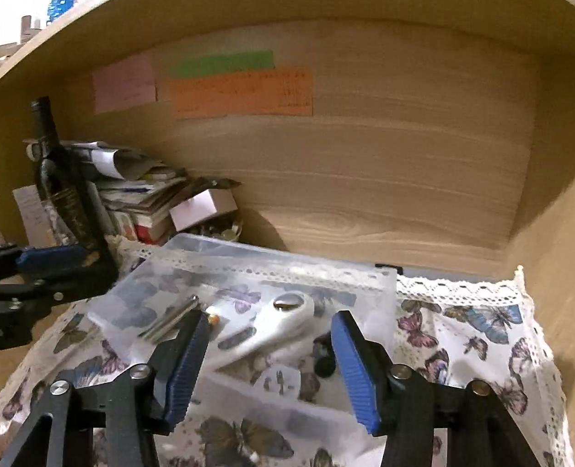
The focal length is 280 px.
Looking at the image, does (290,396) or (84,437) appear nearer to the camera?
(84,437)

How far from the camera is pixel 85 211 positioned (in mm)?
308

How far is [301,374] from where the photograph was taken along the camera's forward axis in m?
0.243

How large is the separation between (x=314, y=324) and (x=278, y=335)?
54 millimetres

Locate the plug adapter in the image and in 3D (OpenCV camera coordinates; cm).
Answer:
[283, 380], at (-0.2, 13.6, 23.7)

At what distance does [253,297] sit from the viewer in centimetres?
33.9

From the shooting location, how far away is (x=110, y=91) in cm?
37.5

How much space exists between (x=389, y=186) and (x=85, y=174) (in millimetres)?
417

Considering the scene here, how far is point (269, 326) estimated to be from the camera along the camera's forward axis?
0.262 metres

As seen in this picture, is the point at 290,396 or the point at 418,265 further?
the point at 418,265

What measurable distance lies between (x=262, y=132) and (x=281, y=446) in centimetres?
36.4

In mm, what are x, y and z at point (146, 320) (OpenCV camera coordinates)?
(-167, 103, 295)

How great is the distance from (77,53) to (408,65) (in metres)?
0.466

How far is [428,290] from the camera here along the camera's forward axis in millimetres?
332

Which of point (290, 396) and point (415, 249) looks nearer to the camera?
point (290, 396)

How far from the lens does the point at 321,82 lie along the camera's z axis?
0.318m

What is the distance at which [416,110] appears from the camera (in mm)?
305

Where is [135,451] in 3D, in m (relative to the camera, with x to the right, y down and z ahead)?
(-0.032, 0.047, 0.041)
